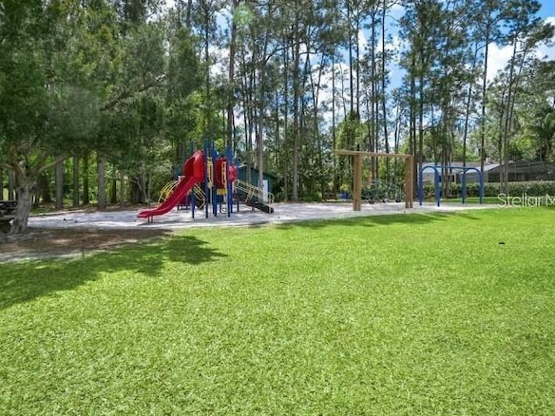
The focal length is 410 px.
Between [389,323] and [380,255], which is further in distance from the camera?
[380,255]

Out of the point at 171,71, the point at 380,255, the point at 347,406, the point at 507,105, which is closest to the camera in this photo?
the point at 347,406

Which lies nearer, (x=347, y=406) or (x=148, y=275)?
(x=347, y=406)

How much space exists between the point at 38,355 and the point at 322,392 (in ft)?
6.30

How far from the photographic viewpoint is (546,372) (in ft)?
8.30

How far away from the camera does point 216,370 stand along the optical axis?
256cm

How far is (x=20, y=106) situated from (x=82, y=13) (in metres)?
3.87

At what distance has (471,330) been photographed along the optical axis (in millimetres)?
3158

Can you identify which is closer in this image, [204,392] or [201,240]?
[204,392]

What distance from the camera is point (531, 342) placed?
9.71 ft

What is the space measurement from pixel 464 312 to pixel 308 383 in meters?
1.85

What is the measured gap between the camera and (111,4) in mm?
18050

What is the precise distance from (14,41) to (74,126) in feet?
6.35

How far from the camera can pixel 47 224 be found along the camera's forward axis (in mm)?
11029

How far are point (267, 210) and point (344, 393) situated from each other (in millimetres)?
11916

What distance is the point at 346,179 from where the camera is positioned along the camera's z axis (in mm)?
29191

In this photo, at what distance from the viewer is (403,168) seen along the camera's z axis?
36396mm

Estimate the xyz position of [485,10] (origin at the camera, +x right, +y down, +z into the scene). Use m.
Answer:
(12.14, -11.54, 23.64)

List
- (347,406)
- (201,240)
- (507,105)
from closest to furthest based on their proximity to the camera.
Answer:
(347,406)
(201,240)
(507,105)

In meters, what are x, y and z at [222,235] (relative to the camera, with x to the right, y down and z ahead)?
(-1.14, 0.56, 8.48)

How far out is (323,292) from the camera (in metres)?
4.13

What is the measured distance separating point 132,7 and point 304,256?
17.6 meters

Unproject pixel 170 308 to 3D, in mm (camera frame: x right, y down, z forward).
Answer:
(-958, 896, 3661)
